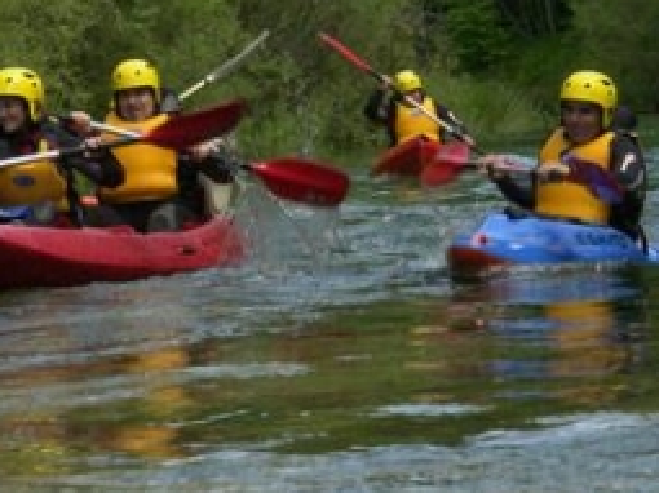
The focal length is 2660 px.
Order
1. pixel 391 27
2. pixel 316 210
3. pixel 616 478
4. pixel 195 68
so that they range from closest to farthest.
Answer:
pixel 616 478 < pixel 316 210 < pixel 195 68 < pixel 391 27

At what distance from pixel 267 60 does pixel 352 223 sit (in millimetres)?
16242

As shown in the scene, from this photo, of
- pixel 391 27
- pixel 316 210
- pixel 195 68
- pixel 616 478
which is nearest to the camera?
pixel 616 478

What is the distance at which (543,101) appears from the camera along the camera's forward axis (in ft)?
189

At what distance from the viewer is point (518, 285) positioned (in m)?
12.9

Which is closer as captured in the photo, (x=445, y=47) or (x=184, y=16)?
(x=184, y=16)

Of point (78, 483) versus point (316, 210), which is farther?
point (316, 210)

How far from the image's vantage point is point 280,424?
26.2 ft

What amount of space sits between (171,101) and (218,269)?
1109 millimetres

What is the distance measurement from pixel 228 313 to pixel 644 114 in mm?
44887

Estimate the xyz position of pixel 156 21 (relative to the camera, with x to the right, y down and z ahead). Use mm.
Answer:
(-1986, -2581, 30472)

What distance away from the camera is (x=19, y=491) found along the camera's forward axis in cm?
681

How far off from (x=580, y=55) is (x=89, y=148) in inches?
1979

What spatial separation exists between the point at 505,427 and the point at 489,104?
34.9 m

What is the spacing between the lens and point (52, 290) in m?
13.5

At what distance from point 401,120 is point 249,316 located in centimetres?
1635

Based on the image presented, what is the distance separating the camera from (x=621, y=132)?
13.3m

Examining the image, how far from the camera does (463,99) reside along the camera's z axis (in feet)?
136

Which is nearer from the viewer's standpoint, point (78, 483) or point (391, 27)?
point (78, 483)

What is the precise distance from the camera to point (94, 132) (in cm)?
1430

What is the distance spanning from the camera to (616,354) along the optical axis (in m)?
9.65

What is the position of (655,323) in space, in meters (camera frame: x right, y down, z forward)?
(1.31, 0.31, 10.80)

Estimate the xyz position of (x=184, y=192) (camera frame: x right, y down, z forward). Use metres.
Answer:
(-0.82, -0.31, 15.01)
